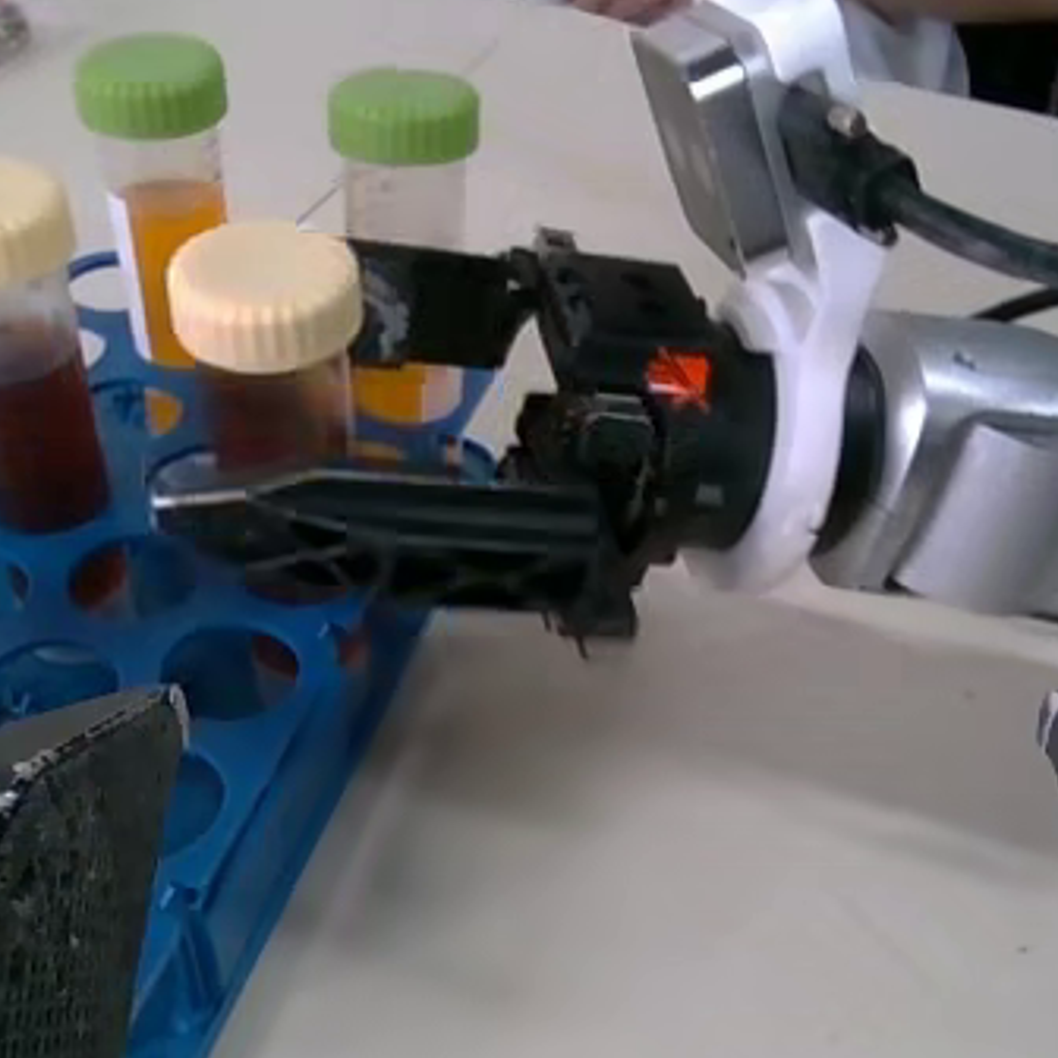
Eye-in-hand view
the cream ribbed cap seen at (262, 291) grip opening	33 mm
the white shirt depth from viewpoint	807 mm
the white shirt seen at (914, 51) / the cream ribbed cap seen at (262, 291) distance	740 mm
